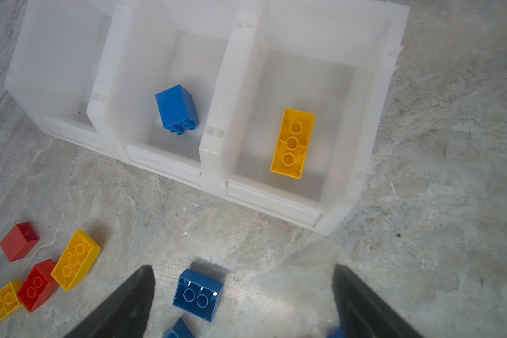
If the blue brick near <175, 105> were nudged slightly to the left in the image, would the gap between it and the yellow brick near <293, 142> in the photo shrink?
no
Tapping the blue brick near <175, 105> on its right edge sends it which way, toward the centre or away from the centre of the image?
away from the centre
